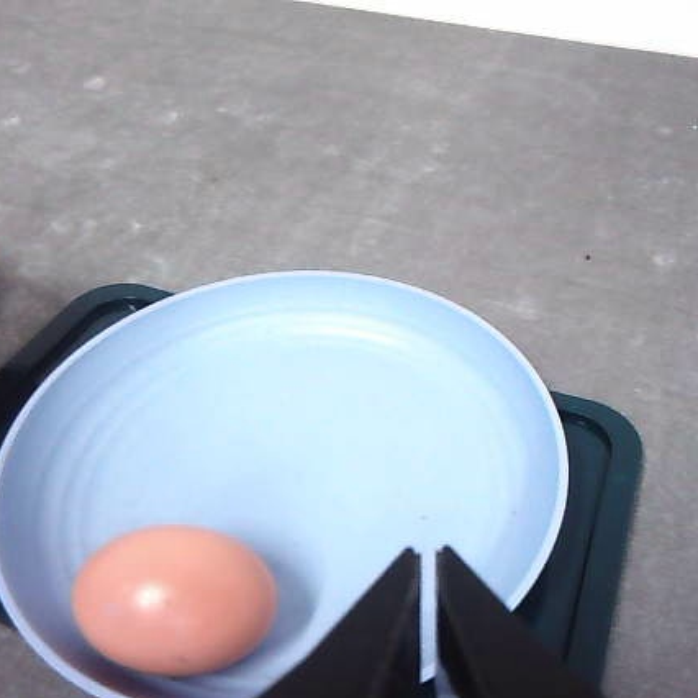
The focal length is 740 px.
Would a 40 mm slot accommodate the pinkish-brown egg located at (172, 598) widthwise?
nope
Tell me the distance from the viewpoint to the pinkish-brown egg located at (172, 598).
Its depth is about 20.9 cm.
